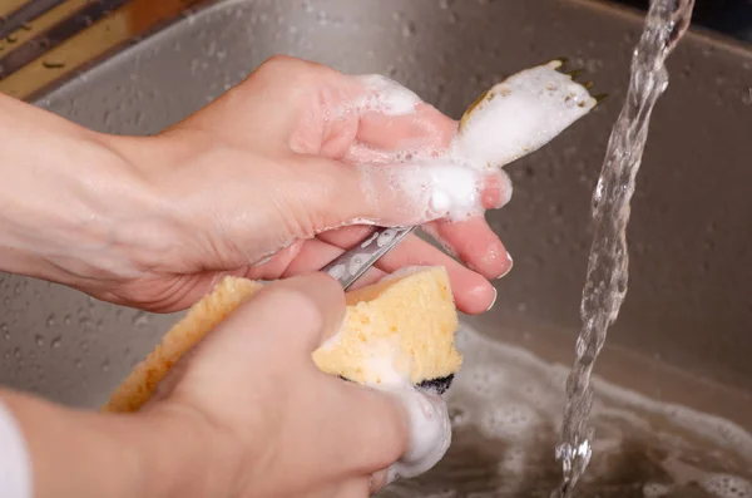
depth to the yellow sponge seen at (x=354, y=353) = 36.8 cm
